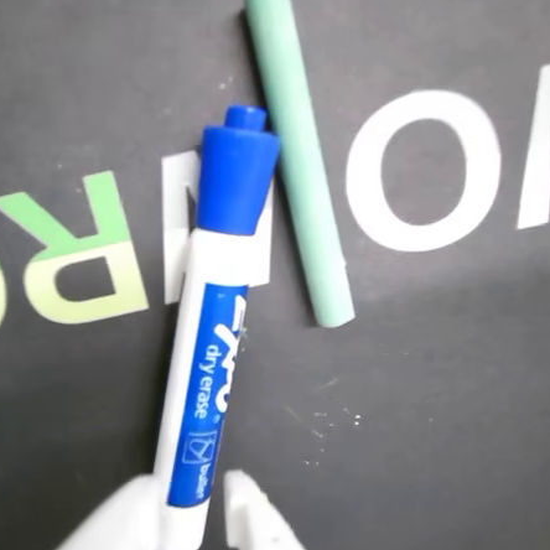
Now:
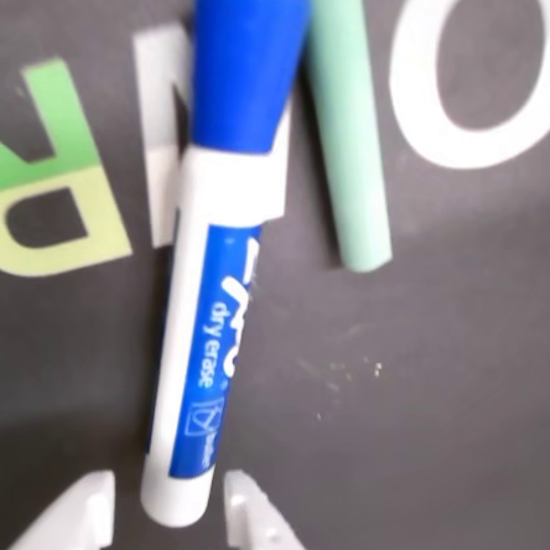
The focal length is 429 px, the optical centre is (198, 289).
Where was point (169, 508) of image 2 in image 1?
[168, 538]
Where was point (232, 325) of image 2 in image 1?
[223, 364]
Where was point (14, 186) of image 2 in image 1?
[64, 254]
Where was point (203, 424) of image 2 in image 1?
[198, 453]
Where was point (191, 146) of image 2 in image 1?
[196, 228]
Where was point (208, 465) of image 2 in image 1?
[203, 495]
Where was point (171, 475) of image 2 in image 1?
[169, 503]
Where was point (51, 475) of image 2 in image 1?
[65, 506]
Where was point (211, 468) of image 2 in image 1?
[206, 499]
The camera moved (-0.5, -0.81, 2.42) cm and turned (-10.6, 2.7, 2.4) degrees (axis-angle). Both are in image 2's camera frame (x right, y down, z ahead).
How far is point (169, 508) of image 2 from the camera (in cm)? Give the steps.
In image 1: (168, 538)
Lens distortion: small
Corrected for the turn = (168, 538) rotated by (10.6, -2.7, -2.4) degrees = (159, 443)
Shift in y = 443 - 508 = -65 px
Pixels from centre = 443 - 289 = 154 px
Depth = (focal length * move down - pixels from centre * move ahead) / shift = (429 * (-0.81) - 154 * 2.42) / (-65) = (-347.49 - 372.68) / (-65) = -720.17 / (-65) = 11.1 cm
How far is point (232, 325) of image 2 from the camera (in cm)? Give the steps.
In image 1: (223, 364)
Lens distortion: small
Corrected for the turn = (223, 364) rotated by (10.6, -2.7, -2.4) degrees = (204, 283)
Shift in y = 283 - 325 = -42 px
Pixels from centre = 283 - 289 = -6 px
Depth = (focal length * move down - pixels from centre * move ahead) / shift = (429 * (-0.81) - (-6) * 2.42) / (-42) = (-347.49 - (-14.52)) / (-42) = -332.97 / (-42) = 7.9 cm
